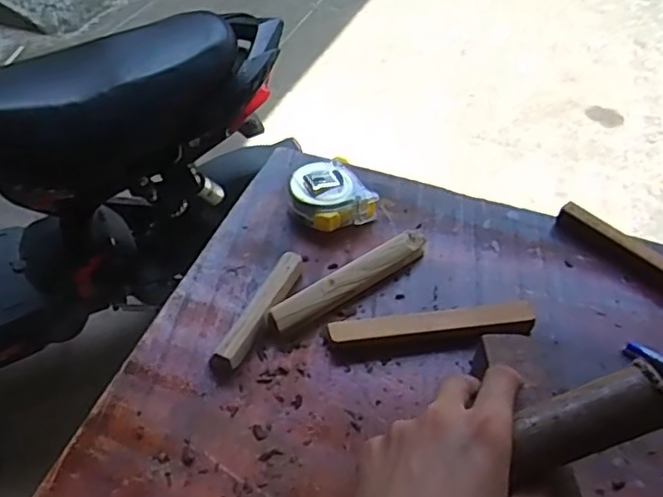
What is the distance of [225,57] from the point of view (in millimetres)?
1107

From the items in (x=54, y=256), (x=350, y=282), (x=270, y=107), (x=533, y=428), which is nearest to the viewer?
(x=533, y=428)

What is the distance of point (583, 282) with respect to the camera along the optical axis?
1.692ft

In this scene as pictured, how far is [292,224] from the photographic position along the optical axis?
21.60 inches

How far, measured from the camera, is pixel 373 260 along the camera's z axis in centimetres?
49.2

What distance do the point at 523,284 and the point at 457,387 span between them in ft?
0.610

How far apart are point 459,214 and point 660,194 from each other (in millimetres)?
2101

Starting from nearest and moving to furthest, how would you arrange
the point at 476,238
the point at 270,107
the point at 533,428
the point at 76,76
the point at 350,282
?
the point at 533,428 < the point at 350,282 < the point at 476,238 < the point at 76,76 < the point at 270,107

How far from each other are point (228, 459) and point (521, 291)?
0.264 meters

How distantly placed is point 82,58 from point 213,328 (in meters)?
0.810

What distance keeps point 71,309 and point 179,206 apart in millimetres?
344

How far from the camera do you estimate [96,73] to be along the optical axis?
103.9cm

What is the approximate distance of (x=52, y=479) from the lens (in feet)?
1.258

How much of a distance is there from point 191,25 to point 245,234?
75.8 cm

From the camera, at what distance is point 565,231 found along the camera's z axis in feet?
1.816

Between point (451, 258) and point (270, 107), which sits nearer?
point (451, 258)

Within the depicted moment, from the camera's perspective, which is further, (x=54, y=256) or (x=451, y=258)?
(x=54, y=256)

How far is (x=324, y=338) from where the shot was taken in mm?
459

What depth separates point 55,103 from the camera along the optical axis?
1.000 meters

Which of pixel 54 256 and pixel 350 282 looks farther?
pixel 54 256

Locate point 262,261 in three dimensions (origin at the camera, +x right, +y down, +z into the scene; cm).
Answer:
(-5.7, 1.0, 51.6)

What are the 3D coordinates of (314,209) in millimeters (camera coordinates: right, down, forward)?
(-15, -34, 530)

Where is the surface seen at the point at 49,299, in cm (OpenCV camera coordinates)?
(-57.9, 10.3, 127.7)
